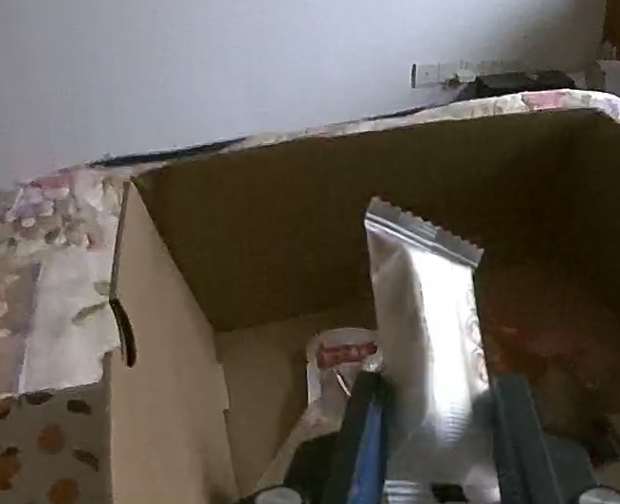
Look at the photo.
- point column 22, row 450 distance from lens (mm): 325
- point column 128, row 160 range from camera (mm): 1171
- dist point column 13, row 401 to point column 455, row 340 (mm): 351
